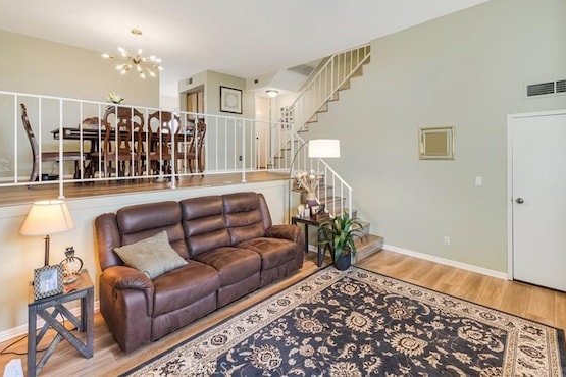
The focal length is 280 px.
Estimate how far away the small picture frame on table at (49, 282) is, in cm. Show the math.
Edges: (47, 265), (47, 297)
True size ~ 23.7 cm
Size in pixels = 297 - 265 = 32 px
Distance = focal length * true size / size in pixels = 280 * 23.7 / 32 = 207.4 cm
